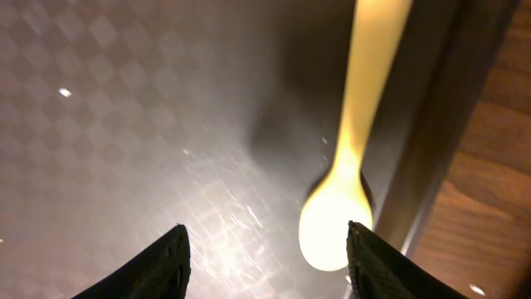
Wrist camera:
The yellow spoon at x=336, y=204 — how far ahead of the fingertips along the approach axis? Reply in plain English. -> For the fingertips to be even with the yellow spoon at x=336, y=204, the arm must advance 3.8 cm.
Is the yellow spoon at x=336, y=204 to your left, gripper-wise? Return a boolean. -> false
